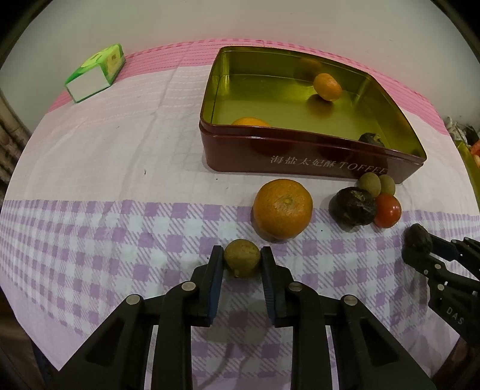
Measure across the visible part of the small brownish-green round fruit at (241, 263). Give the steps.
Real size ~ 2.5 cm
Endpoints: (241, 278), (243, 238)
Size in pixels = sqrt((243 - 241)**2 + (278 - 238)**2) = 40 px
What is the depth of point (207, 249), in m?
0.130
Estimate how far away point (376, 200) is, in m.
0.133
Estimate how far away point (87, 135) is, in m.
0.179
